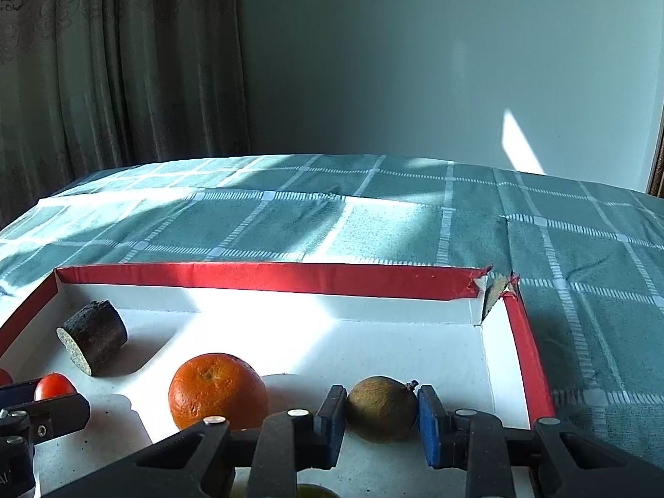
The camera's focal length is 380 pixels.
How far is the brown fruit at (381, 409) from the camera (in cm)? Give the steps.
True span ~ 2.4 cm
Edges: (381, 375), (381, 441)
Apparent span = 441 - 375 = 66 px
Depth = focal length * true span / apparent span = 380 * 2.4 / 66 = 13.8 cm
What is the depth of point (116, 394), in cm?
16.7
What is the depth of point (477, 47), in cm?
74.8
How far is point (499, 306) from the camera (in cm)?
19.7
